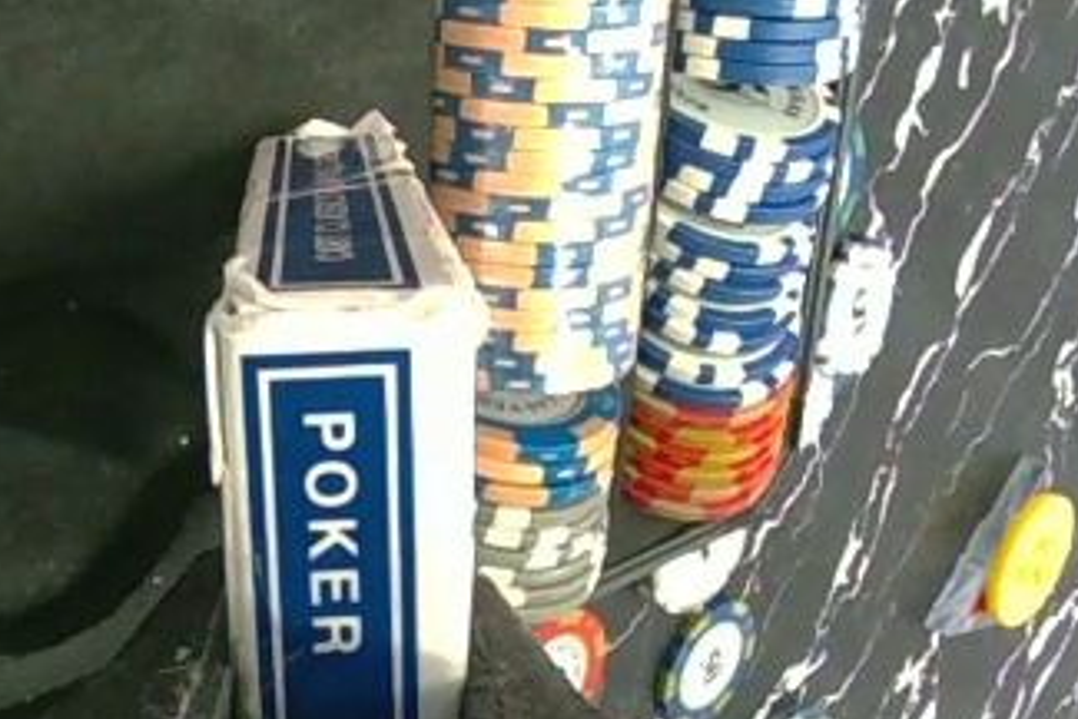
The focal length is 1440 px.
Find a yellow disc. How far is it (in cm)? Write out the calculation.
Location: (1036, 541)
Endpoints: (1001, 619), (1063, 495)
Size in pixels = √((1063 − 1001)² + (619 − 495)²) = 139 px
True size ≈ 5.0 cm
Distance = focal length × true size ÷ size in pixels = 1440 × 5.0 ÷ 139 = 51.8 cm
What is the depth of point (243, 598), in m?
0.106
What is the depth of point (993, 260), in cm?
44.5
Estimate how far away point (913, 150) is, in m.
0.393
